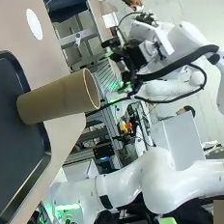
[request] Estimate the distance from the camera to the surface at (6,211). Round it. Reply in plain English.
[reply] I'd say 54cm.
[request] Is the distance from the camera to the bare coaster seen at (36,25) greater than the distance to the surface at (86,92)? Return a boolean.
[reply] True
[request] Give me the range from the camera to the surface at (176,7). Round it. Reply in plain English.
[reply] Depth: 507cm.
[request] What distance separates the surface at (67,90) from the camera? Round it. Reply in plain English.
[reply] Depth: 66cm.
